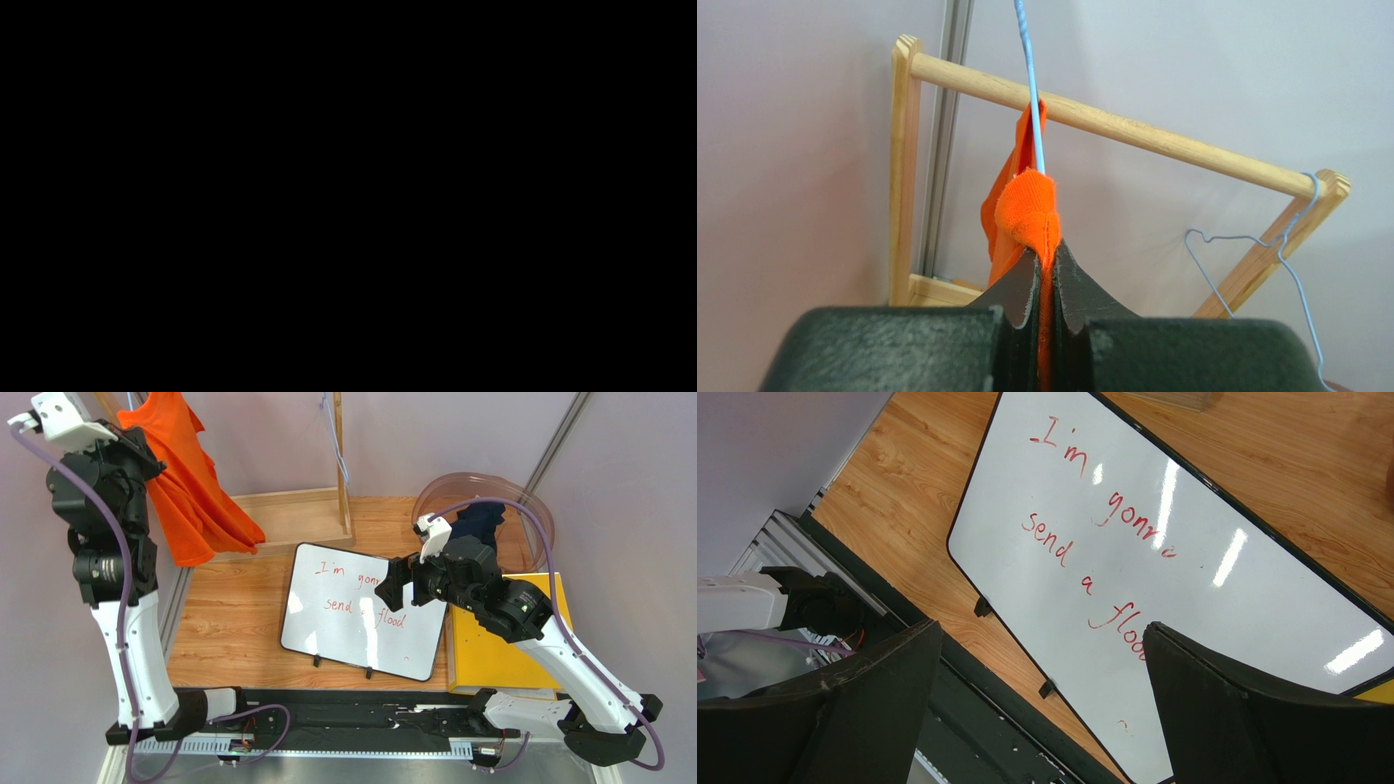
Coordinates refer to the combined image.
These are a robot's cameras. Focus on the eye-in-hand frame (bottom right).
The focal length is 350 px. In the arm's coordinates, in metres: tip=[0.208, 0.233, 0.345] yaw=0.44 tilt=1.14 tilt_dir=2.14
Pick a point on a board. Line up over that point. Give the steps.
Board: at (1156, 556)
Spot straight below the gripper: (1102, 654)
Offset right in the image: about 0.058 m
Offset up in the image: about 0.082 m
Image right, in the arm's axes = (cos(yaw), sin(yaw)) = (cos(0.44), sin(0.44)) = (0.905, 0.426)
Image up, in the arm's axes = (-sin(yaw), cos(yaw)) = (-0.426, 0.905)
Move = offset right * image right + offset up * image up = 0.058 * (0.905, 0.426) + 0.082 * (-0.426, 0.905) = (0.018, 0.099) m
Target = tip + move = (0.208, 0.233) + (0.018, 0.099) = (0.226, 0.332) m
Distance to move = sqrt(0.018^2 + 0.099^2) = 0.101 m
Already lined up (within 0.02 m)? 0.101 >= 0.02, so no
